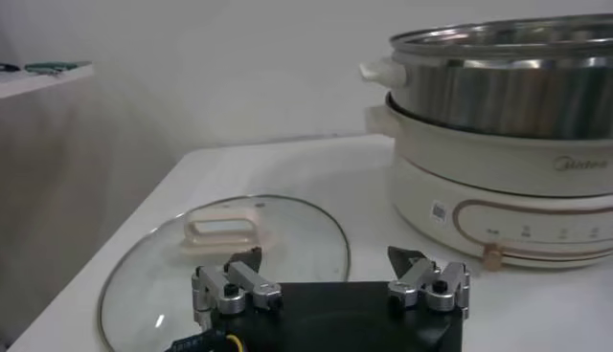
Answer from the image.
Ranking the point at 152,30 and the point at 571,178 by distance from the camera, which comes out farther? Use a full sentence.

Seen from the camera, of the point at 152,30 and the point at 571,178 the further one is the point at 152,30.

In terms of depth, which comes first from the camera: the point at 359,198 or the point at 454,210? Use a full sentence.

Checking the point at 359,198 against the point at 454,210, the one with less depth is the point at 454,210.

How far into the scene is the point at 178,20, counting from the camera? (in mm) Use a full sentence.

The point at 178,20 appears at a camera distance of 621 mm.

